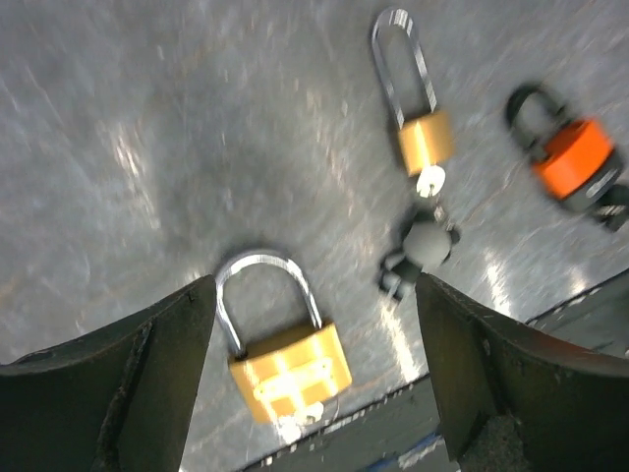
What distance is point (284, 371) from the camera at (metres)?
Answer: approx. 0.226 metres
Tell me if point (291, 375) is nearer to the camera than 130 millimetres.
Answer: no
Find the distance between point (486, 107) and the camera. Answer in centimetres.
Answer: approx. 22.2 centimetres
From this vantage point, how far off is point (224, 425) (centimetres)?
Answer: approx. 25.0 centimetres
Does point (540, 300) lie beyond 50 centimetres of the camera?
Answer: no
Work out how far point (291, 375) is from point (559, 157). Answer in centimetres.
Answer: approx. 20.5 centimetres
